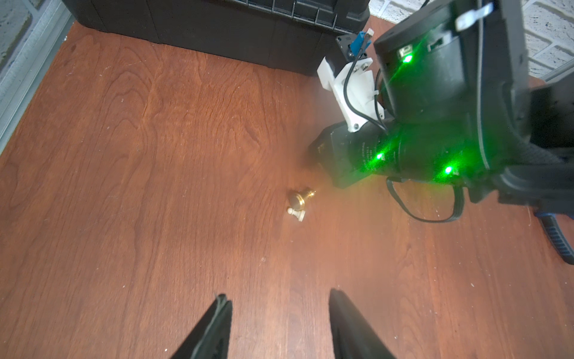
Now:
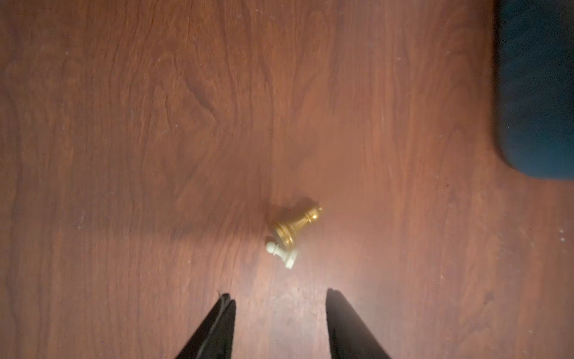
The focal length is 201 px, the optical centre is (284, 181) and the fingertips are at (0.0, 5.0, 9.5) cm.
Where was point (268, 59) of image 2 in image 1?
[284, 121]
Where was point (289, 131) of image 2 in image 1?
[296, 153]
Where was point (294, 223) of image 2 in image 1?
[303, 195]
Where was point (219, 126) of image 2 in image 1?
[261, 149]
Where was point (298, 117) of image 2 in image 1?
[300, 147]
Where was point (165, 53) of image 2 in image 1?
[235, 115]
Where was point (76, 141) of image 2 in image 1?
[187, 151]
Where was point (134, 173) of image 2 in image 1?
[216, 169]
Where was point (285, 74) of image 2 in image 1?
[292, 128]
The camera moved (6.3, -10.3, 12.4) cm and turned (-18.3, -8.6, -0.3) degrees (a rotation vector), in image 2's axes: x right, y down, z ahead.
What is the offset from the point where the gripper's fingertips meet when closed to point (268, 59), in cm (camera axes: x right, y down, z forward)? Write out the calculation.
Match in image 1: (284, 121)
Lens distortion: small
With the camera's turn undone = (284, 121) rotated by (18.3, 8.6, 0.3) degrees = (318, 39)
Parallax in x = 318 - 268 = 50 px
Pixels from centre = 318 - 284 = 34 px
Depth = (focal length × move right - pixels from centre × move ahead) / parallax = (201 × 6.3 - 34 × 12.4) / 50 = (1266.3 - 421.6) / 50 = 844.7 / 50 = 16.9 cm
Right of the camera ≈ -1.3 cm
Down from the camera ≈ -9.5 cm
From the fingertips = (right, down, depth) - fingertips = (-1.3, -9.5, 16.9) - (0.0, 5.0, 9.5) = (-1.3, -14.5, 7.4) cm
Between the fingers? no
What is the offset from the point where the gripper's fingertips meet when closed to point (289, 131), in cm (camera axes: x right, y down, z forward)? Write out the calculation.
Match in image 1: (296, 153)
Lens distortion: small
With the camera's turn undone = (296, 153) rotated by (18.3, 8.6, 0.3) degrees = (330, 81)
Parallax in y = 81 - 131 = -50 px
Pixels from centre = 81 - 181 = -100 px
Depth = (focal length × move down - pixels from centre × move ahead) / parallax = (201 × (-10.3) - (-100) × 12.4) / (-50) = (-2070.3 - (-1240)) / (-50) = -830.3 / (-50) = 16.6 cm
Right of the camera ≈ 0.5 cm
Down from the camera ≈ -3.8 cm
From the fingertips = (right, down, depth) - fingertips = (0.5, -3.8, 16.6) - (0.0, 5.0, 9.5) = (0.5, -8.8, 7.1) cm
Between the fingers? no
